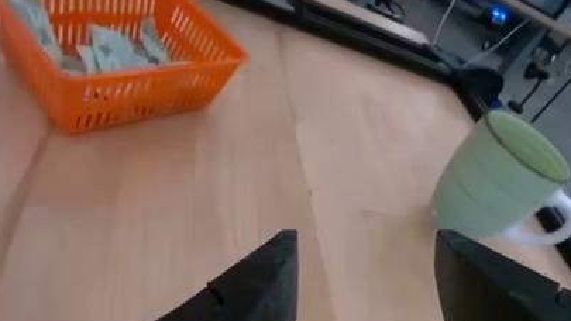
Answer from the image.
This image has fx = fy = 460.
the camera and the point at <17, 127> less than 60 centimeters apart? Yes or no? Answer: yes
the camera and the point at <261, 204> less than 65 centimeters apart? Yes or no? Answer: yes
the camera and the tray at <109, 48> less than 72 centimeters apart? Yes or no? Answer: yes
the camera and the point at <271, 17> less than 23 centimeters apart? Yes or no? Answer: no
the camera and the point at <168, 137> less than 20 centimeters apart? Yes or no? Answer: no
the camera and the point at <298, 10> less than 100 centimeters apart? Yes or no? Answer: yes
